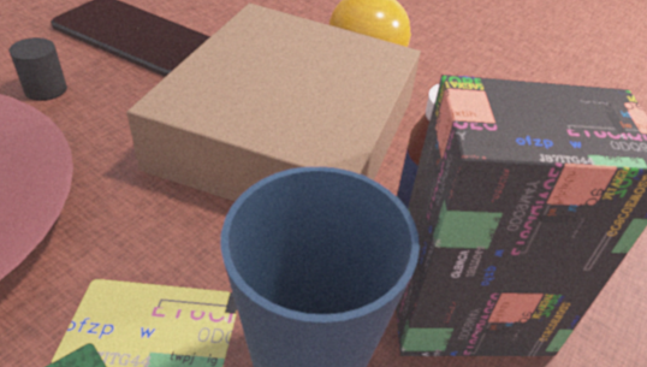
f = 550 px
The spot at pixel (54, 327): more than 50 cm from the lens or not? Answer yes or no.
no

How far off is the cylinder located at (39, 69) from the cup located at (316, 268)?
28.3 cm

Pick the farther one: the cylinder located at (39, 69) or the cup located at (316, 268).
the cylinder

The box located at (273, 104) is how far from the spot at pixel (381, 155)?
9.1 cm

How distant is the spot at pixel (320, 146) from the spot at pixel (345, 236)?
9.5 cm

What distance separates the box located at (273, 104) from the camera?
38.7 cm

